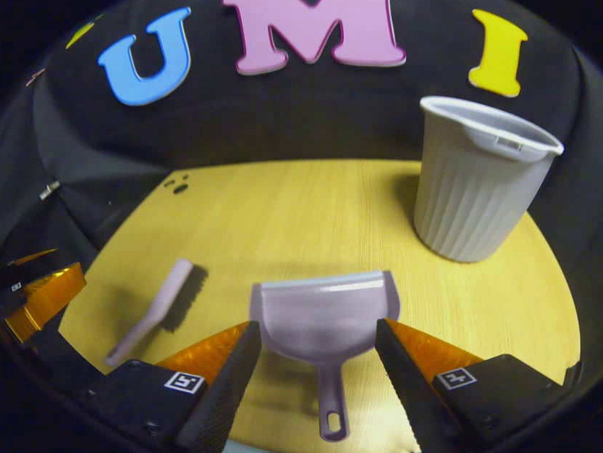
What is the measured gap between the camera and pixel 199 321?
0.976 feet

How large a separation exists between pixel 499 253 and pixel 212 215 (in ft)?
1.936

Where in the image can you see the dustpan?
[325,315]

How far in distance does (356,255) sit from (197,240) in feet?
0.992

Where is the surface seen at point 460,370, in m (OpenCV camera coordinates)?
(0.065, 0.069, 0.061)

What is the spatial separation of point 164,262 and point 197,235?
9.3cm

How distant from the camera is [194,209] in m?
0.504

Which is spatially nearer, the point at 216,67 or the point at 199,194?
the point at 216,67

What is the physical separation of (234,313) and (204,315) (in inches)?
2.02

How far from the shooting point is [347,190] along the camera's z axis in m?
0.496

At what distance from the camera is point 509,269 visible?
277 mm

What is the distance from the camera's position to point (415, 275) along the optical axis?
0.317m

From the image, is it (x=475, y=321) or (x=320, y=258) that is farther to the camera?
(x=320, y=258)

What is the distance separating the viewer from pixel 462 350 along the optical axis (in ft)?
0.269

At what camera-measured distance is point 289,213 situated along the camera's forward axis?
1.508 ft

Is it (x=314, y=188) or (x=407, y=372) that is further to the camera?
(x=314, y=188)

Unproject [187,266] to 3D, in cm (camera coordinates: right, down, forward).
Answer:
(-17.9, 6.9, 32.5)

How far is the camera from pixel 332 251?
14.82 inches
